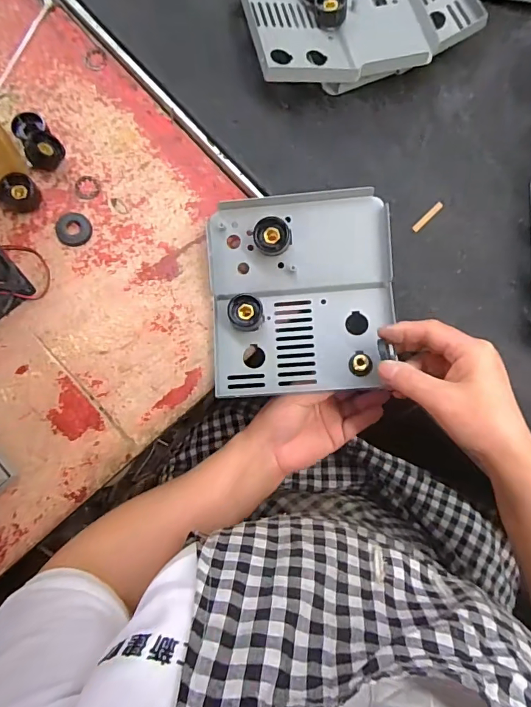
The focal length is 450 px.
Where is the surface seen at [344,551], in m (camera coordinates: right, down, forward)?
(0.052, 0.131, 0.296)

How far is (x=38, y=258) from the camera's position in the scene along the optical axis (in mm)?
408

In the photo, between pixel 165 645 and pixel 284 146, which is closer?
pixel 165 645

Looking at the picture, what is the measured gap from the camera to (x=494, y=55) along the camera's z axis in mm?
459

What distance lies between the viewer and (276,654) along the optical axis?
0.219m

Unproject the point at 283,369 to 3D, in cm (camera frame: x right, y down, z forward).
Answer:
(1.6, 1.4, 39.7)

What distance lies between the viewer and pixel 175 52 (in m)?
0.443

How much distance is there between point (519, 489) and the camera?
0.298 meters

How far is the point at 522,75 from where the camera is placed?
1.500 feet

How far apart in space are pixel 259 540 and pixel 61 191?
0.356 metres

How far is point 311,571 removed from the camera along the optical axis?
26.9 cm

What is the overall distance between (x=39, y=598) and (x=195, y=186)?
1.171 ft

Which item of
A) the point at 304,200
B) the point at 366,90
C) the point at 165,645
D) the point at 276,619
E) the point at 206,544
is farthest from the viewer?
the point at 366,90

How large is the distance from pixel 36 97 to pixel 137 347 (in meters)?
0.270

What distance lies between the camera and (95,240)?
0.415m

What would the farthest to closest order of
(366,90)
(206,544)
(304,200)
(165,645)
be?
(366,90)
(304,200)
(206,544)
(165,645)

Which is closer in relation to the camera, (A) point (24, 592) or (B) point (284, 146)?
(A) point (24, 592)

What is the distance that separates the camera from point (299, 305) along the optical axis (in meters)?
0.406

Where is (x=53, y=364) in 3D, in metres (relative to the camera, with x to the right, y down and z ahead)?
(-0.186, 0.010, 0.394)

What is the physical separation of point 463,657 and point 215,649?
0.391ft

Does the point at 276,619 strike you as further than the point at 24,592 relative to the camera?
No

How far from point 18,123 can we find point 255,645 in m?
0.461

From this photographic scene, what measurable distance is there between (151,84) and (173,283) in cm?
20.0
